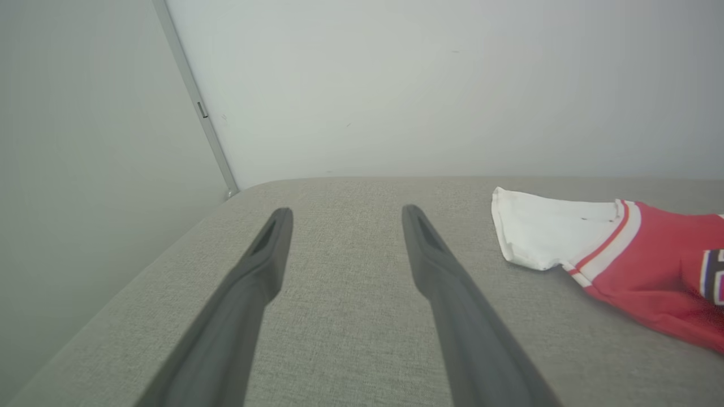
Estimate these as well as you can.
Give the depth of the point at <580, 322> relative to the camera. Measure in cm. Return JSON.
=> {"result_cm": 18.7}
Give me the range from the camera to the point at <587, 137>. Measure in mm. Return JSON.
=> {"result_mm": 490}
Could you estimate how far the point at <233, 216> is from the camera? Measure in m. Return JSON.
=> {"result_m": 0.402}
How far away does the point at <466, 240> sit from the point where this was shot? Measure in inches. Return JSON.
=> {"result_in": 10.9}
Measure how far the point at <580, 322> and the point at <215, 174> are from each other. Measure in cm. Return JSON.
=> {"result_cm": 73.3}
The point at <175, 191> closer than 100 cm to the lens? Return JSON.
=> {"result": true}
